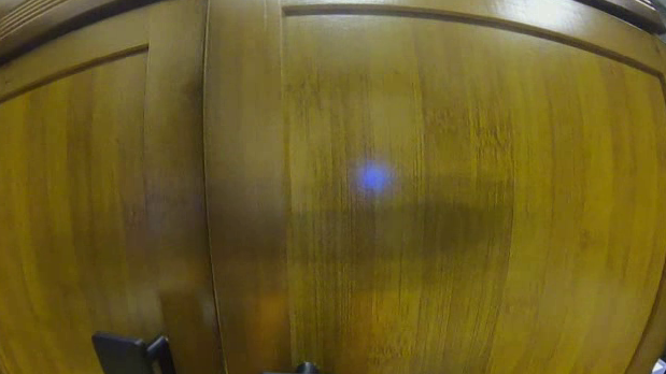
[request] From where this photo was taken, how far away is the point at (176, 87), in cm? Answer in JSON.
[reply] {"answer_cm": 12.2}
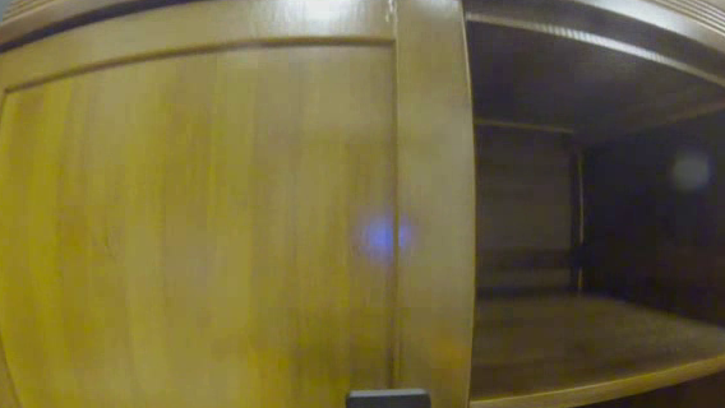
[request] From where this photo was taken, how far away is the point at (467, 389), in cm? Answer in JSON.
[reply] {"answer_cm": 16.5}
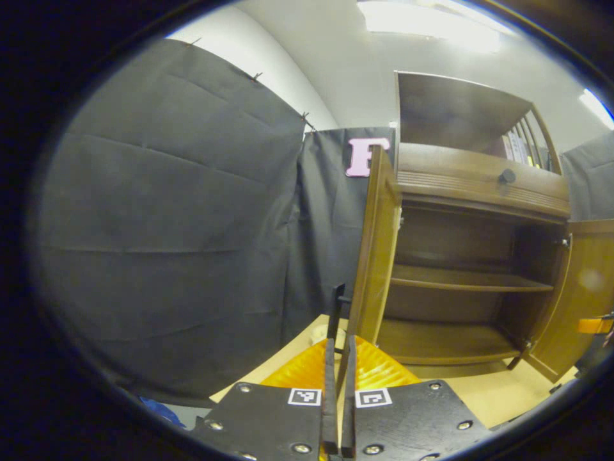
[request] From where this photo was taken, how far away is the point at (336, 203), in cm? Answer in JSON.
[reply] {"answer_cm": 128.8}
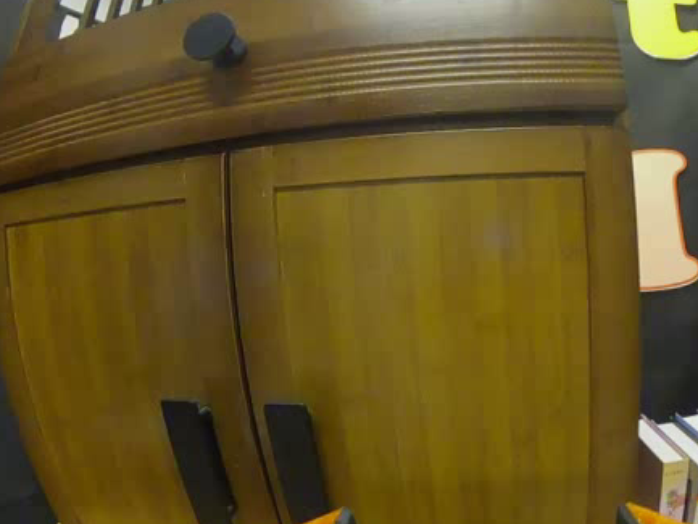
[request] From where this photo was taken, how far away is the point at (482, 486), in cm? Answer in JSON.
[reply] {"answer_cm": 32.6}
